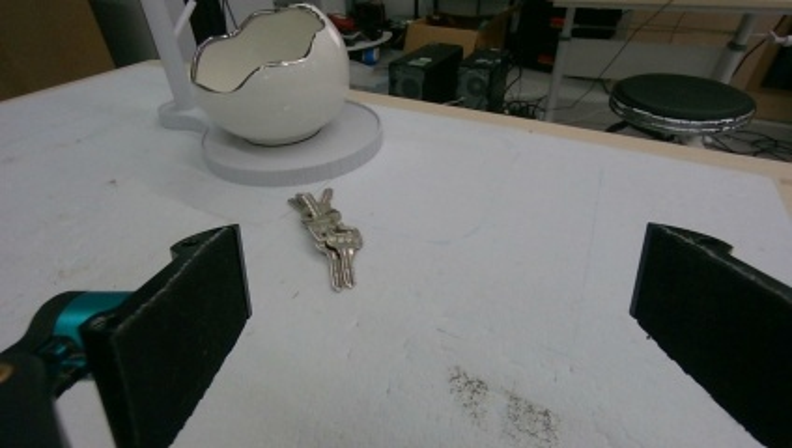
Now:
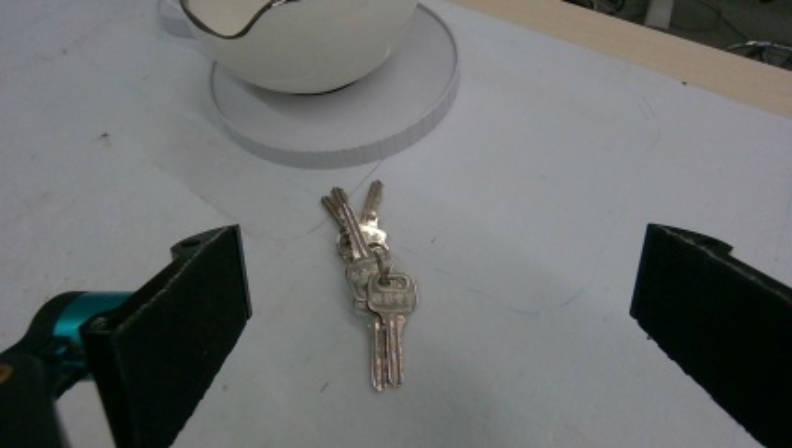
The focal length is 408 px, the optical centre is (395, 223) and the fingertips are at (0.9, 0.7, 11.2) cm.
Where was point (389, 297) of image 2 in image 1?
[342, 239]
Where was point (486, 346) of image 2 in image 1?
[414, 261]
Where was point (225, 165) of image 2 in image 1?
[212, 189]
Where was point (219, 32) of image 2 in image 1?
[219, 90]
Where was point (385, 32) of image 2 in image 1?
[329, 95]
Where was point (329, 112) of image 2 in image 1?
[292, 152]
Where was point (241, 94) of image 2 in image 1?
[226, 148]
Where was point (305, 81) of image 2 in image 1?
[276, 126]
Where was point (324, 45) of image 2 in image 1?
[290, 99]
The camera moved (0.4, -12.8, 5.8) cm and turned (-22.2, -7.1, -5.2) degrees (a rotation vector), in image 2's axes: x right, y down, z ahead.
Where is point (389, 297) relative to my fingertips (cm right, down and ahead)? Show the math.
Match in image 1: (342, 239)
Lens distortion: small
With the camera's turn undone = (342, 239) rotated by (22.2, 7.1, 5.2) degrees = (398, 73)
Parallax in y = 73 - 297 = -224 px
Pixels from centre = 73 - 223 = -150 px
Depth = (focal length * move down - pixels from centre * move ahead) / parallax = (408 * (-12.8) - (-150) * 5.8) / (-224) = (-5222.4 - (-870)) / (-224) = -4352.4 / (-224) = 19.4 cm
Right of the camera = (x - centre x) * depth / focal length = (389 - 395) * 19.4 / 408 = -0.3 cm
Down from the camera = (y - centre y) * depth / focal length = (297 - 223) * 19.4 / 408 = 3.5 cm
From the fingertips = (right, down, depth) - fingertips = (-0.3, 3.5, 19.4) - (0.9, 0.7, 11.2) = (-1.2, 2.8, 8.2) cm
Between the fingers? no
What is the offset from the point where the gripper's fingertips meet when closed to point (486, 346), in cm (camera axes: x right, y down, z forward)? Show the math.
Match in image 1: (414, 261)
Lens distortion: small
With the camera's turn undone = (414, 261) rotated by (22.2, 7.1, 5.2) degrees = (471, 103)
Parallax in y = 103 - 346 = -243 px
Pixels from centre = 103 - 223 = -120 px
Depth = (focal length * move down - pixels from centre * move ahead) / parallax = (408 * (-12.8) - (-120) * 5.8) / (-243) = (-5222.4 - (-696)) / (-243) = -4526.4 / (-243) = 18.6 cm
Right of the camera = (x - centre x) * depth / focal length = (486 - 395) * 18.6 / 408 = 4.1 cm
Down from the camera = (y - centre y) * depth / focal length = (346 - 223) * 18.6 / 408 = 5.6 cm
From the fingertips = (right, down, depth) - fingertips = (4.1, 5.6, 18.6) - (0.9, 0.7, 11.2) = (3.2, 4.9, 7.4) cm
Between the fingers? no
